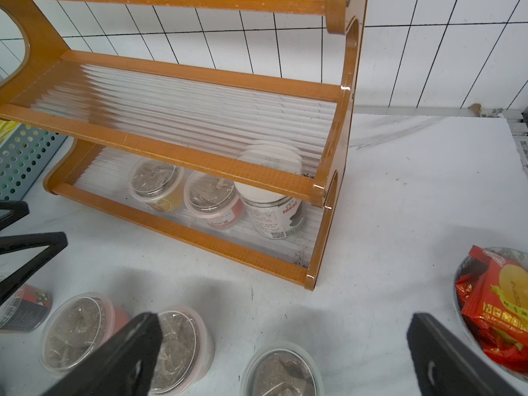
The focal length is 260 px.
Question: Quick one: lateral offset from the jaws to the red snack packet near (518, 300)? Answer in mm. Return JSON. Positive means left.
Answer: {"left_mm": -226}

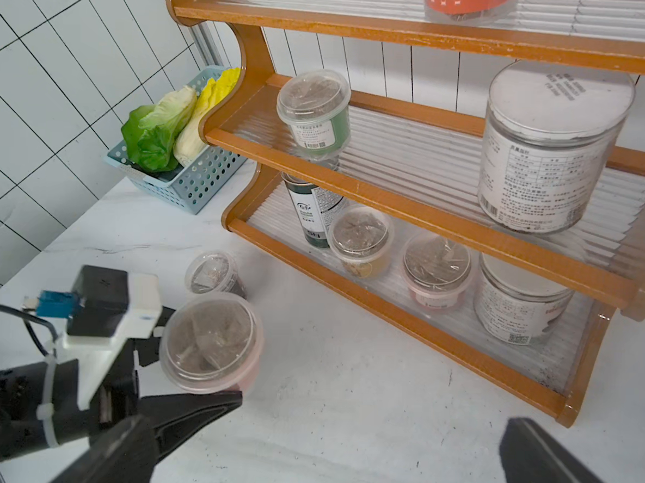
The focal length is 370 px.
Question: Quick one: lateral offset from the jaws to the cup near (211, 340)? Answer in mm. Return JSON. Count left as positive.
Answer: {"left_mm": 96}

